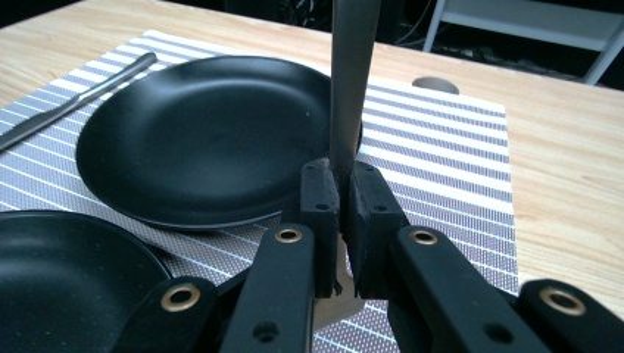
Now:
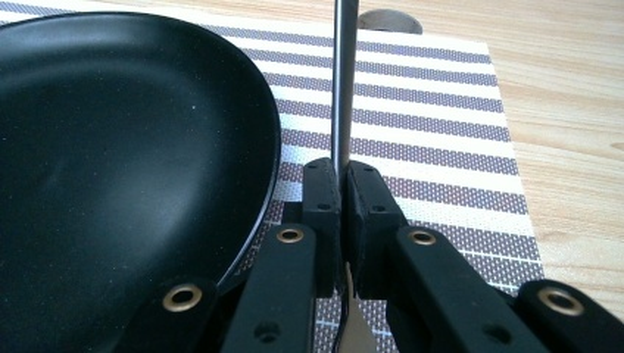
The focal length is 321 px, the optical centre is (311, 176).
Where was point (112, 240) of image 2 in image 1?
[261, 170]
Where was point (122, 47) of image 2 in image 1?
[269, 77]
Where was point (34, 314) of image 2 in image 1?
[224, 193]
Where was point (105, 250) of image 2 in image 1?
[258, 173]
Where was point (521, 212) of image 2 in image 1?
[508, 201]
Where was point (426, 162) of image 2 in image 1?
[448, 166]
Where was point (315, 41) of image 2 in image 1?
[384, 90]
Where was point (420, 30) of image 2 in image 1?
[457, 92]
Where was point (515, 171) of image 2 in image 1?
[508, 181]
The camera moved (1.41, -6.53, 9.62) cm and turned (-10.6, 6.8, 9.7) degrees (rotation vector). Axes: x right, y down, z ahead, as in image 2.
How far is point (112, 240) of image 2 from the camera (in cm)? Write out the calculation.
Same point in image 1: (261, 170)
Lens distortion: small
Without the rotation = (261, 170) rotated by (10.6, -6.8, -9.7) degrees = (214, 121)
Disparity in y = 121 - 240 = -119 px
Pixels from centre = 121 - 176 = -55 px
Depth = (focal length × move down - pixels from centre × move ahead) / disparity = (321 × (-6.53) - (-55) × 9.62) / (-119) = (-2096.13 - (-529.1)) / (-119) = -1567.03 / (-119) = 13.2 cm
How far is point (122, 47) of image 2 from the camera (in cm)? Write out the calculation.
Same point in image 1: (269, 77)
Lens distortion: small
Without the rotation = (269, 77) rotated by (10.6, -6.8, -9.7) degrees = (201, 17)
Disparity in x = 201 - 122 = 79 px
Pixels from centre = 201 - 311 = -110 px
Depth = (focal length × move right - pixels from centre × move ahead) / disparity = (321 × 1.41 - (-110) × 9.62) / 79 = (452.61 - (-1058.2)) / 79 = 1510.81 / 79 = 19.1 cm
